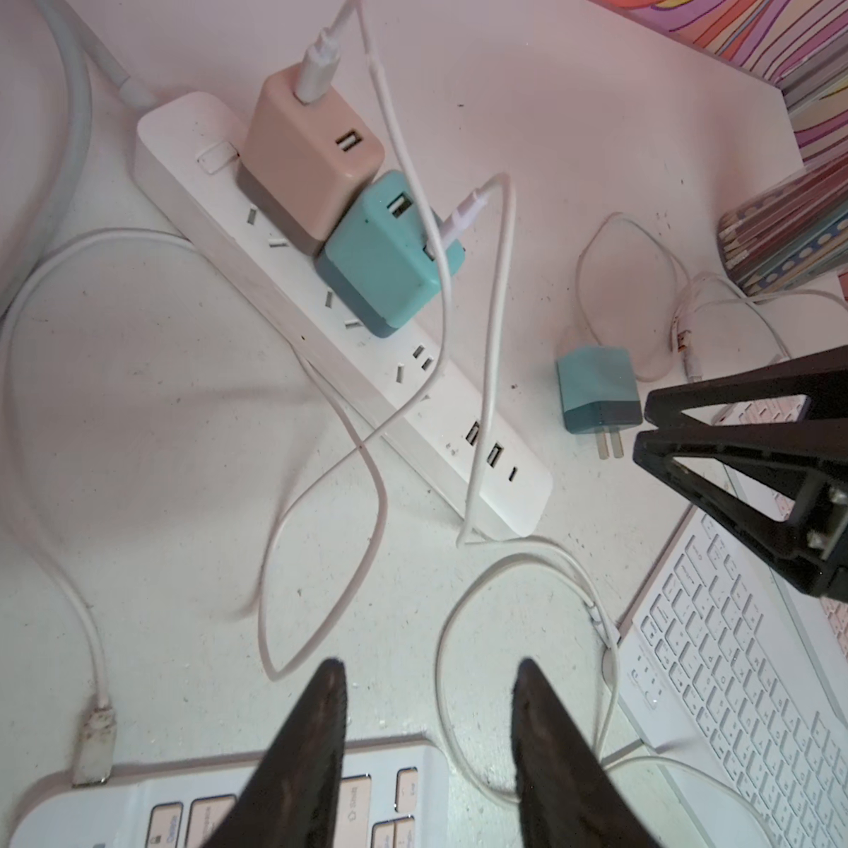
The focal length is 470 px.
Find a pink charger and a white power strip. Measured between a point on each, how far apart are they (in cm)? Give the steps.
Pink charger: at (309, 161), depth ≈ 16.2 cm
White power strip: at (344, 345), depth ≈ 19.7 cm
Offset in the image plane ≈ 5.4 cm
Depth offset = 19.7 - 16.2 = 3.5 cm
Total distance = √(offset in the image plane² + depth offset²) = √(5.4² + 3.5²) = 6.4 cm
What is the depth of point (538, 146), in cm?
32.1
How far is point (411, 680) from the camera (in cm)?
20.7
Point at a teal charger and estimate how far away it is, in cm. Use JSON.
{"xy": [388, 256], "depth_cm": 16.8}
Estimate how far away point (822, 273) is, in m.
0.38
